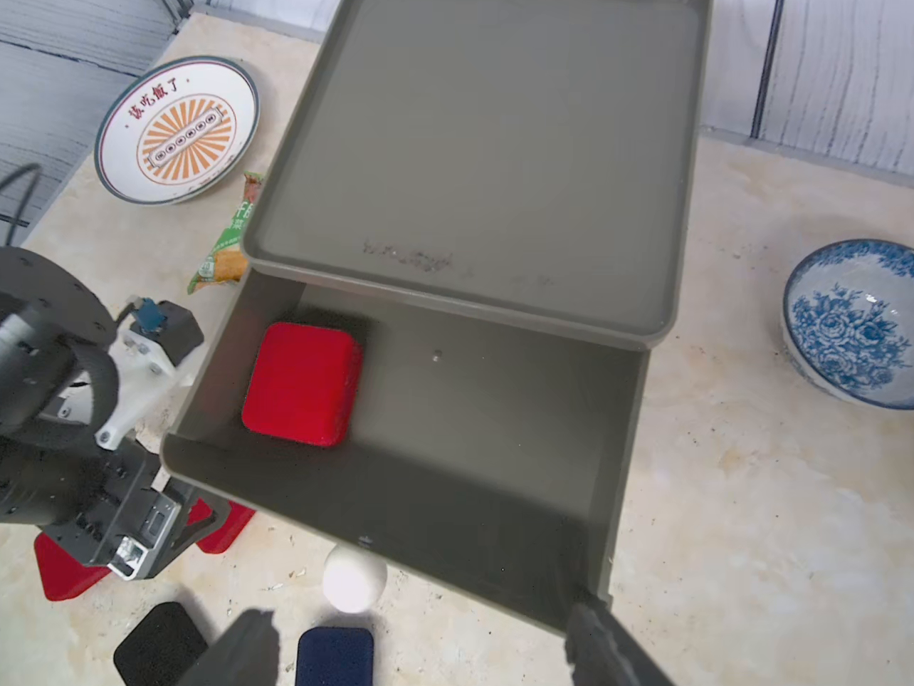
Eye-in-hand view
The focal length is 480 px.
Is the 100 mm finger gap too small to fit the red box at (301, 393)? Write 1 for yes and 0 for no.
0
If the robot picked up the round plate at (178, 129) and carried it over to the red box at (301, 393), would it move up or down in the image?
Down
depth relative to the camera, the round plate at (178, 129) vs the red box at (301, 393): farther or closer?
Farther
